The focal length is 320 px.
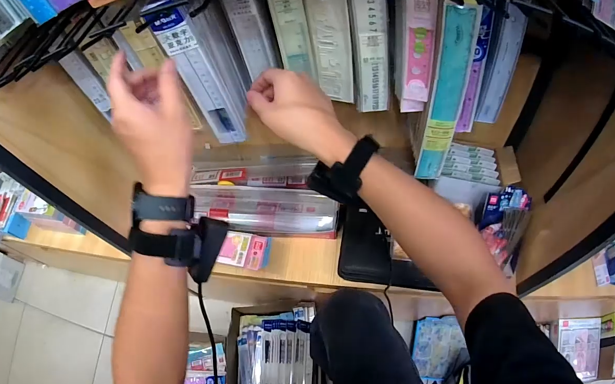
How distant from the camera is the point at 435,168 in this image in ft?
1.737

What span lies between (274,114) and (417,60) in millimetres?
200

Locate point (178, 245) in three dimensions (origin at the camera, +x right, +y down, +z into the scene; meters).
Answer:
(-0.115, 0.048, 0.270)

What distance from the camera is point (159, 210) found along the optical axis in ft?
0.858

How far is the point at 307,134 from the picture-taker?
32.9 cm

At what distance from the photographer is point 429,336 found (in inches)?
35.79

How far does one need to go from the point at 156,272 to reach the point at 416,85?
380mm

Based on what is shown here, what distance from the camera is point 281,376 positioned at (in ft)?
2.327

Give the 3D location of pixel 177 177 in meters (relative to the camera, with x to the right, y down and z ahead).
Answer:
(-0.113, -0.015, 0.267)

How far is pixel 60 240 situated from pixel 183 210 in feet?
2.589

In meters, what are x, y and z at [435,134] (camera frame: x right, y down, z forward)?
(0.196, -0.089, 0.454)

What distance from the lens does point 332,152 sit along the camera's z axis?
0.328m

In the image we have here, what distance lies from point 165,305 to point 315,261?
428 mm

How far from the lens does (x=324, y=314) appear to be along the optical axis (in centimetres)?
57.1

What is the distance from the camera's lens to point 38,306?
3.247 ft

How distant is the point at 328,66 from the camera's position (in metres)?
0.422
